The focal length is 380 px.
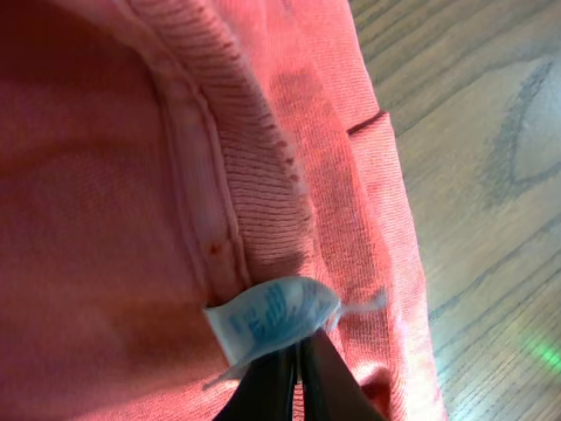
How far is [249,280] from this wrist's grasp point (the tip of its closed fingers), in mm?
23

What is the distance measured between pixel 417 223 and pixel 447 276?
0.030 metres

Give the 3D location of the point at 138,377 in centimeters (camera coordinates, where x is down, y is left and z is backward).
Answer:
(5.1, 4.3, -11.8)

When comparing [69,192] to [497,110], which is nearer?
[69,192]

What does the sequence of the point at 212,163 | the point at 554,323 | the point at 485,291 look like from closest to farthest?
the point at 212,163 < the point at 485,291 < the point at 554,323

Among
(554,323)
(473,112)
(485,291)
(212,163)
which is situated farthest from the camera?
(554,323)

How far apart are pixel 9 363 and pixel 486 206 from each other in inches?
6.79

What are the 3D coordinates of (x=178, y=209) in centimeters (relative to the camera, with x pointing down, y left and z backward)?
(0.0, 2.9, -10.9)

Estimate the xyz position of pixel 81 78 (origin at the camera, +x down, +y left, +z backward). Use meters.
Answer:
(-0.034, 0.052, -0.101)

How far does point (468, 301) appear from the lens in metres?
0.162

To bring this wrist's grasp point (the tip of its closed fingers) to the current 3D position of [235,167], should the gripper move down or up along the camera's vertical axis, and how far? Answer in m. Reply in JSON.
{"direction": "up", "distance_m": 0.045}

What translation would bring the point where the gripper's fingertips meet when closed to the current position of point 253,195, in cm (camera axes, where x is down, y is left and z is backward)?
(-3.8, 1.1, -0.9)

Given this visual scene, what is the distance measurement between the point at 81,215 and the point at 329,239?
0.072m

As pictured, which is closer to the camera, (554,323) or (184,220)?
(184,220)

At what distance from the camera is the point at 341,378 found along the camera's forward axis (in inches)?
2.65

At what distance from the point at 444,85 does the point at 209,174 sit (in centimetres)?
9.1

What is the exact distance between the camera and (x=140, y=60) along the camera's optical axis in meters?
0.102

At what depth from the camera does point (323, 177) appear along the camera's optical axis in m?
0.119

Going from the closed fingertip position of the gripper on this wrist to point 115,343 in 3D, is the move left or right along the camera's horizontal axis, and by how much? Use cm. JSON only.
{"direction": "left", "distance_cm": 5.3}

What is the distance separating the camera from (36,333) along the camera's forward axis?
0.108 metres

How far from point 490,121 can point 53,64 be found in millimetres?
147

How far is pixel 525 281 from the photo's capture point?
0.171 m

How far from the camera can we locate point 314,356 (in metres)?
0.076

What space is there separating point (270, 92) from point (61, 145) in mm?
58

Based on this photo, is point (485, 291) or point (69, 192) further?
point (485, 291)

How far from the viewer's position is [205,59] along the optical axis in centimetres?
9.5

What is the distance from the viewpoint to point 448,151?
0.461 ft
